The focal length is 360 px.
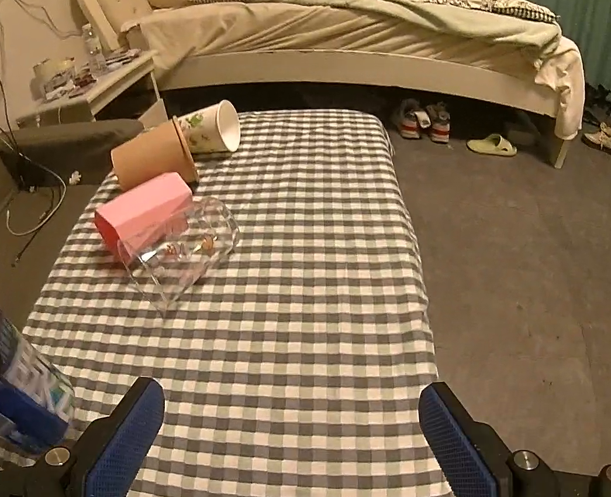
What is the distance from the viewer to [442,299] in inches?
35.94

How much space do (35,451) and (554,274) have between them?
125.6cm

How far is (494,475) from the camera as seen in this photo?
61mm

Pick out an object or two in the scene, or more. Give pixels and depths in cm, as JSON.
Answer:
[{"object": "printed white cup", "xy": [211, 126], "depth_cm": 43.0}]

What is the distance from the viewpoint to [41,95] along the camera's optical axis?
1.030 metres

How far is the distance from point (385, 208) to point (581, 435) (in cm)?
80.1

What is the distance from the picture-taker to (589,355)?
2.454 feet

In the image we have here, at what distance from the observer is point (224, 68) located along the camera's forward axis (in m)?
1.337

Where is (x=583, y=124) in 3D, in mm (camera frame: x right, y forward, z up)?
(1823, 1752, 871)

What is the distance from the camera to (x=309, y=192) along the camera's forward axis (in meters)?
0.409

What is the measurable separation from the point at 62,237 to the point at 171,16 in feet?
3.617

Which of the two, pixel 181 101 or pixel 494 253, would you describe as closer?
pixel 494 253

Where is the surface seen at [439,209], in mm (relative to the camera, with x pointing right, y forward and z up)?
(454, 1164, 139)

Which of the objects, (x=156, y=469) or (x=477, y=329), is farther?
(x=477, y=329)

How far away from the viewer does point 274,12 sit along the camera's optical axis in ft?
3.854

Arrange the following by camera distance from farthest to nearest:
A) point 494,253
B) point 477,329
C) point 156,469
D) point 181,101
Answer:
1. point 181,101
2. point 494,253
3. point 477,329
4. point 156,469

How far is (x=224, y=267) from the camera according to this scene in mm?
337

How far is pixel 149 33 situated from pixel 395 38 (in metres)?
1.008
